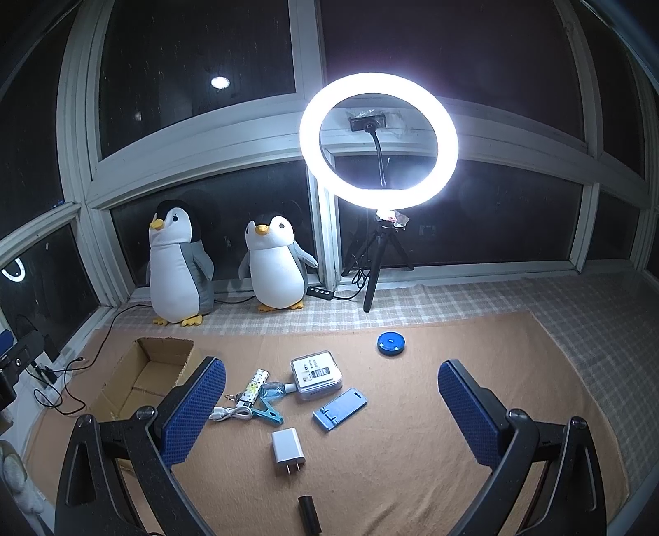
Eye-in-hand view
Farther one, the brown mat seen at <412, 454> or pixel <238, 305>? Out of the brown mat seen at <412, 454> and pixel <238, 305>, the one further from the camera is pixel <238, 305>.
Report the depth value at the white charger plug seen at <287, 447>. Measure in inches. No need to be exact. The white charger plug seen at <287, 447> is at a depth of 11 inches.
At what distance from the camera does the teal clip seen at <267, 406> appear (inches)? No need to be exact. The teal clip seen at <267, 406> is at a depth of 13 inches.
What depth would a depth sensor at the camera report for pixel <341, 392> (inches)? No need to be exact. The distance between the lens and pixel <341, 392> is 15 inches.
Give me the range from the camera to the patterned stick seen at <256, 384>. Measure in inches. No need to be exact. From the lens, the patterned stick seen at <256, 384> is about 15 inches away.
